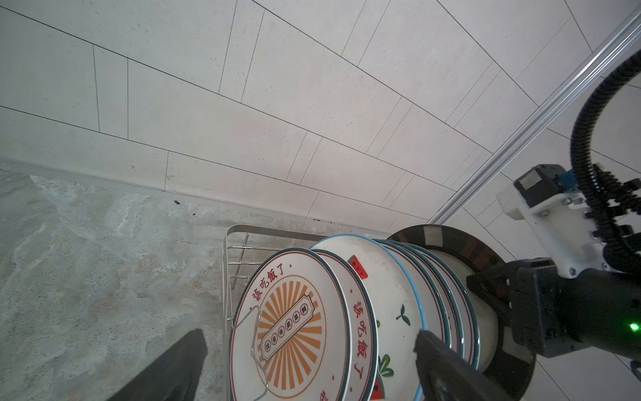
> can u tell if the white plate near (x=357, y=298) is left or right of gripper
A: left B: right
B: right
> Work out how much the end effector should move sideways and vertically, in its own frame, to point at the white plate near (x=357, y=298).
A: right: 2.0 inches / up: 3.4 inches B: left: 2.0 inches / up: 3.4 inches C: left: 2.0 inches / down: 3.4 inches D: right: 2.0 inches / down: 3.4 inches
D: right: 2.0 inches / down: 3.4 inches
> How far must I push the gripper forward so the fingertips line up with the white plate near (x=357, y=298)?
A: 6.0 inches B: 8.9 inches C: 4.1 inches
C: 4.1 inches
